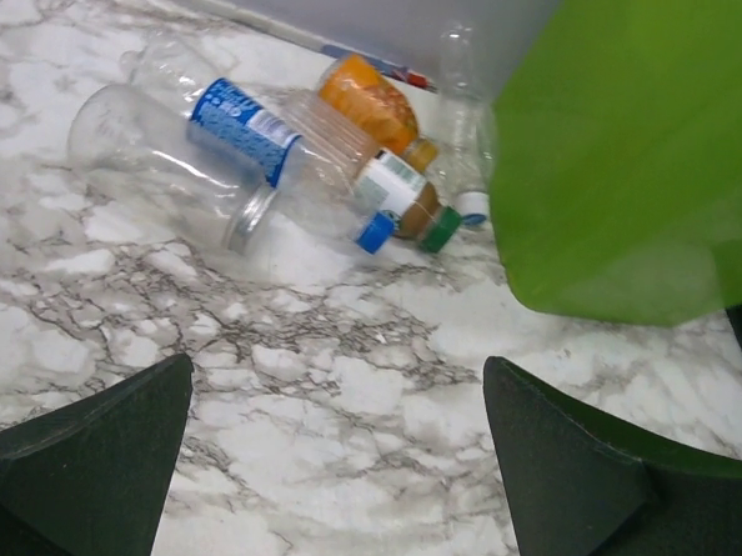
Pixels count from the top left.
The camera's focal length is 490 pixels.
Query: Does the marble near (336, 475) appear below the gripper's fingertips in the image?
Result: yes
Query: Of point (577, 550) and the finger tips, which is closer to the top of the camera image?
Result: the finger tips
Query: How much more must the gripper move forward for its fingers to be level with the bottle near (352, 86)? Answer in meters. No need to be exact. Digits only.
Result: 0.32
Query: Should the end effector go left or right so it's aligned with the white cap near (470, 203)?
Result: right
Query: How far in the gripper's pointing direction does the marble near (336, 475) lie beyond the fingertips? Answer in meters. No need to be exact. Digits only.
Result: 0.04
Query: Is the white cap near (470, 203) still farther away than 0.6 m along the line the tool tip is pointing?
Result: no
